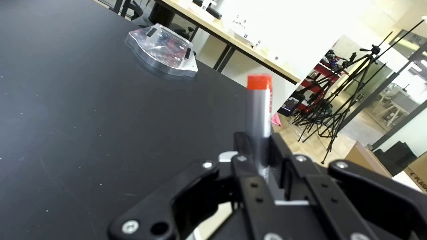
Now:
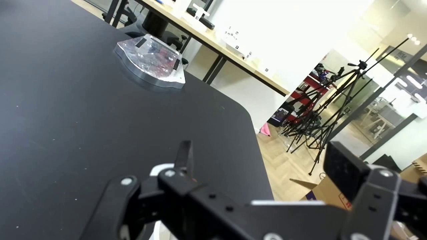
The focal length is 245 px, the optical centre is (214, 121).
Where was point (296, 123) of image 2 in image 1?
[306, 112]
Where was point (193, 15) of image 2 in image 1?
[200, 5]
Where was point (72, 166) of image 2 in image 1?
[94, 153]
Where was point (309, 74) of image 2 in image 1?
[320, 62]
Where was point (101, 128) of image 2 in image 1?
[119, 116]
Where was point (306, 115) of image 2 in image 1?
[317, 103]
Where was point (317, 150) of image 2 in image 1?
[329, 138]
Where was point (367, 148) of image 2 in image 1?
[380, 136]
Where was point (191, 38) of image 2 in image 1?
[198, 29]
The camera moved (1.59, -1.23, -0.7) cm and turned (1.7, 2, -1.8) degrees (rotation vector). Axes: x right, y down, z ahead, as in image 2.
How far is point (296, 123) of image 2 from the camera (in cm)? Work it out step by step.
Match in image 1: (306, 112)
Lens distortion: small
Without the rotation = (306, 112) rotated by (-1.7, -2, 1.8) degrees = (296, 122)
Parallax in y = 122 - 123 = -1 px, too small to triangulate
Estimated depth ≈ 334.6 cm
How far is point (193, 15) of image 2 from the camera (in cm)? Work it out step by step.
Match in image 1: (200, 5)
Lens distortion: small
Without the rotation = (200, 5) rotated by (-1.7, -2, 1.8) degrees = (195, 13)
Parallax in x = 195 - 193 = 2 px, too small to triangulate
Estimated depth ≈ 189.5 cm
